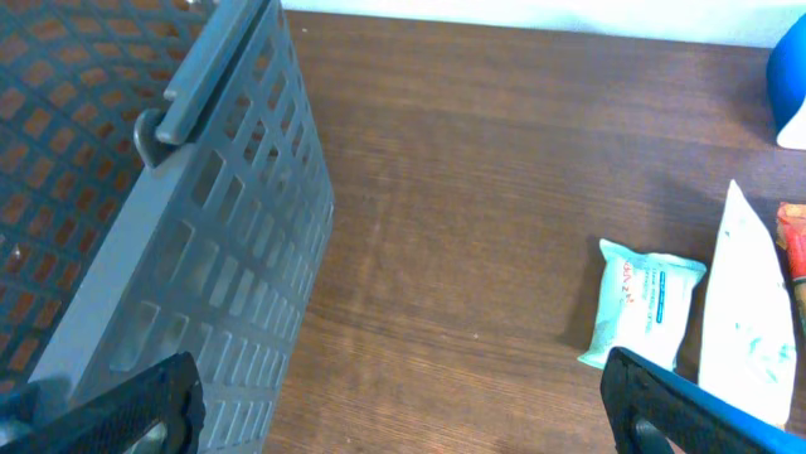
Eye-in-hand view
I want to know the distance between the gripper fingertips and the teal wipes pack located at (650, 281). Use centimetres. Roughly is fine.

32

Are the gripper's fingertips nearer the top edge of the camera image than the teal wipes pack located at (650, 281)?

no

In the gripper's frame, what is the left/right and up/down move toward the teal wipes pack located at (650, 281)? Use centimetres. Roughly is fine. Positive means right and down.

(20, 12)

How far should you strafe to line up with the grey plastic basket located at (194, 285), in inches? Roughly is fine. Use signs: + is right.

-4

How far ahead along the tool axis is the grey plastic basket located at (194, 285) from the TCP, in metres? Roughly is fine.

0.08

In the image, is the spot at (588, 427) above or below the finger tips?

below

